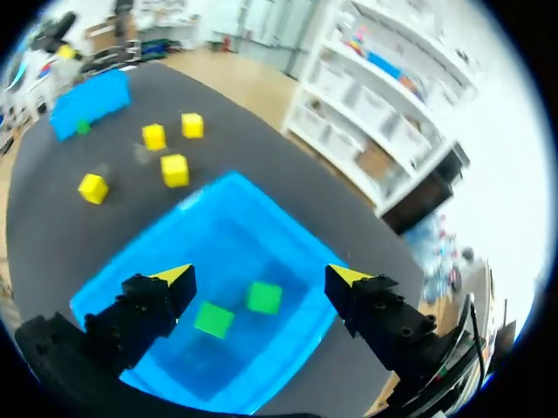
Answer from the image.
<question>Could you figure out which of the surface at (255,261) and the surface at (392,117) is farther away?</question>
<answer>surface at (392,117)</answer>
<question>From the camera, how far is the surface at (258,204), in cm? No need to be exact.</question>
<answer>19</answer>
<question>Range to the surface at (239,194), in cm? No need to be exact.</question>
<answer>20</answer>
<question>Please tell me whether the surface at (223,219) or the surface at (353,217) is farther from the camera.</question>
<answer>surface at (353,217)</answer>
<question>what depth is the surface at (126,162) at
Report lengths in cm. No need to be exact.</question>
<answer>24</answer>
